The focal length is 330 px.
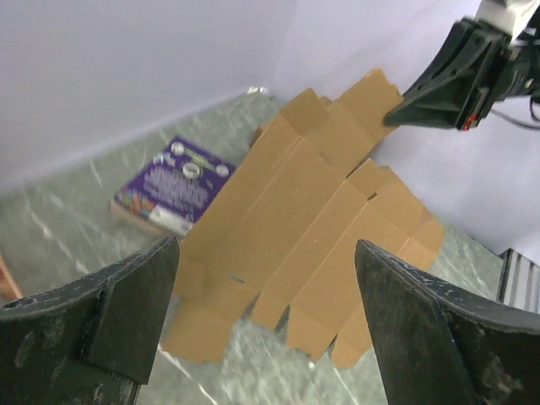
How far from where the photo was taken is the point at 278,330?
0.460m

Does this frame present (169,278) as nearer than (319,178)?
Yes

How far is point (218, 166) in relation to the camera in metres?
0.608

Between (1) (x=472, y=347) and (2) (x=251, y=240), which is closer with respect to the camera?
(1) (x=472, y=347)

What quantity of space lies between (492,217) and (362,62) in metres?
0.448

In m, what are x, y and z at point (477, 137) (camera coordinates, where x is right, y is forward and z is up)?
(0.427, 0.669, 0.136)

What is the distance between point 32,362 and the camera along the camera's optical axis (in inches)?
2.38

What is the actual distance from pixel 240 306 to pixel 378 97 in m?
0.286

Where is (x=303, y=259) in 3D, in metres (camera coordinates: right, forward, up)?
(0.042, 0.407, -0.067)

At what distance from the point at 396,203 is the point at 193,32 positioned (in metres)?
0.458

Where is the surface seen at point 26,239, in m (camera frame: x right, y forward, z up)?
(-0.327, 0.441, -0.047)

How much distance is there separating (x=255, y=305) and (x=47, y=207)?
336 millimetres

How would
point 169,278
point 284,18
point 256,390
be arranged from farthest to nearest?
point 284,18 > point 256,390 > point 169,278

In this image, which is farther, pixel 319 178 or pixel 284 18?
pixel 284 18

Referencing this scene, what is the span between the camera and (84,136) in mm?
549

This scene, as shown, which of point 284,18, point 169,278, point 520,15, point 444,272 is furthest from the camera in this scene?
point 284,18

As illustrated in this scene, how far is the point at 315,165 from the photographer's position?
14.41 inches

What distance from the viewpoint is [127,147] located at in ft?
1.980

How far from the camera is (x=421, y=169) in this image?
0.767m

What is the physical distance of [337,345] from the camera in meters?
0.445

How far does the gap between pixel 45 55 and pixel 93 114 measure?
0.124 m

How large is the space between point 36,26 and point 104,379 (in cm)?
46.0

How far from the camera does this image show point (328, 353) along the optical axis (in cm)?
45.8
